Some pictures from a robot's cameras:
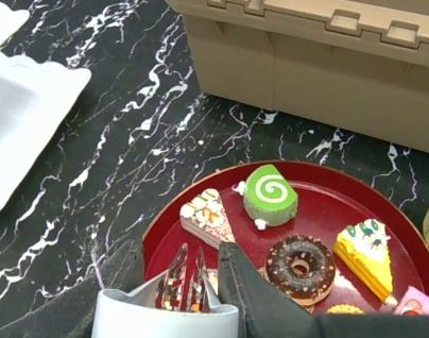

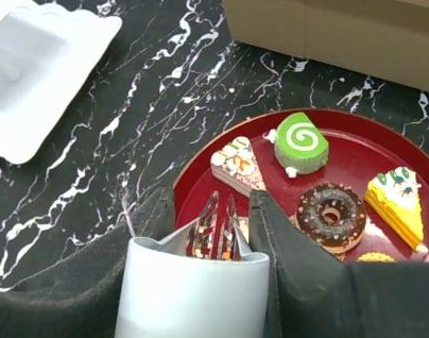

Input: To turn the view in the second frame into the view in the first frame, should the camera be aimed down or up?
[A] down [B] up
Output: B
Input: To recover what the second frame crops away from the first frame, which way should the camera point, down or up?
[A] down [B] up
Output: B
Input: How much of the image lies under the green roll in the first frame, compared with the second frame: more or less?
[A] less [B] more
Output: A
